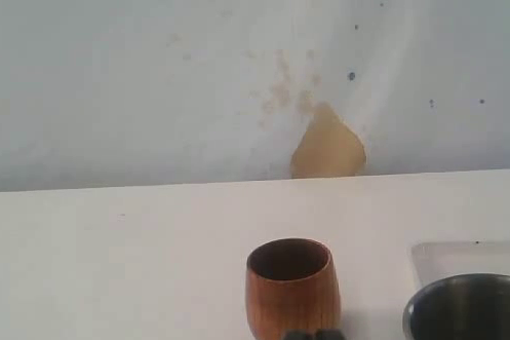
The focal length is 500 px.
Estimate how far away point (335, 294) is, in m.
0.380
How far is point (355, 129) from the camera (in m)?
0.695
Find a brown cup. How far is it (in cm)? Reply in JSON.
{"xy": [292, 295], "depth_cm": 35.3}
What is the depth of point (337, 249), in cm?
54.3
